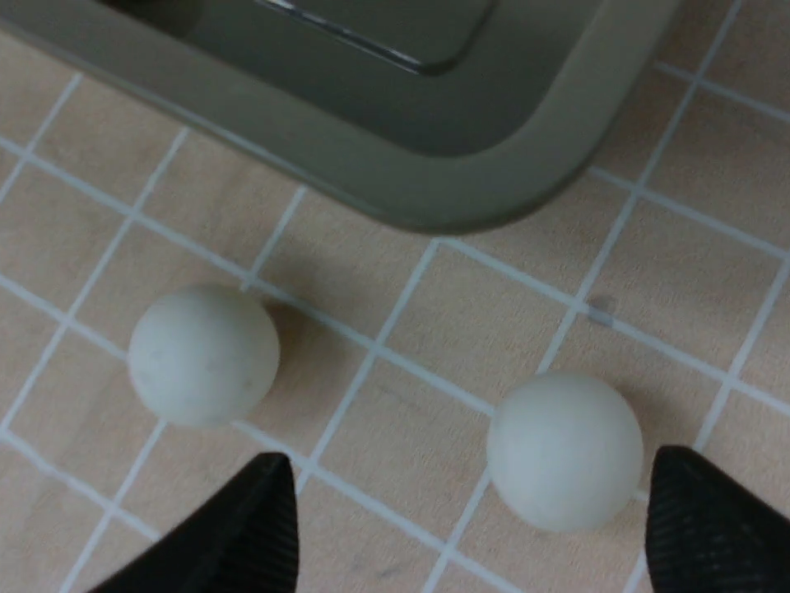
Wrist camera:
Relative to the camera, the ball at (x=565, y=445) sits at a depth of 178mm.
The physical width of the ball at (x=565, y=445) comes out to 38mm.
